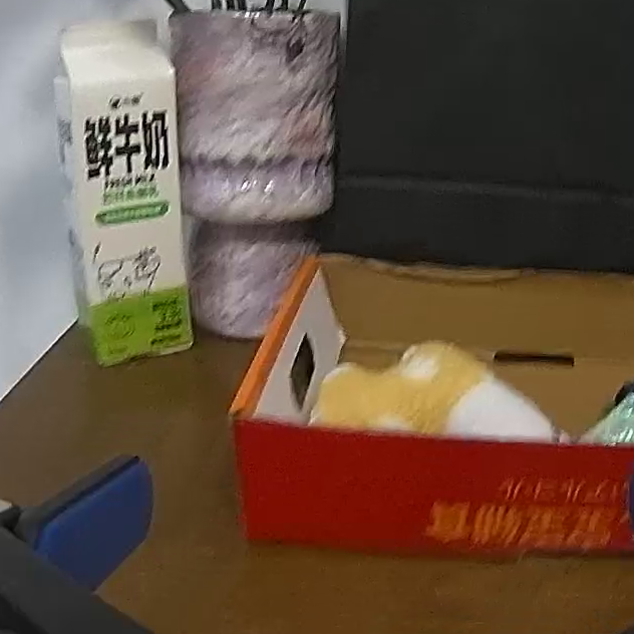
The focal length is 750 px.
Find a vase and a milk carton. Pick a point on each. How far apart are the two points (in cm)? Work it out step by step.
Vase: at (253, 71), depth ≈ 47.9 cm
Milk carton: at (113, 85), depth ≈ 44.8 cm
Gap across the image ≈ 8.8 cm
Depth gap = 47.9 - 44.8 = 3.1 cm
Straight-line distance = √(gap across the image² + depth gap²) = √(8.8² + 3.1²) = 9.3 cm
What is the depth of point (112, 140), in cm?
45.8
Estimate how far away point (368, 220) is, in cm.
52.4
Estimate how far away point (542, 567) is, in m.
0.327
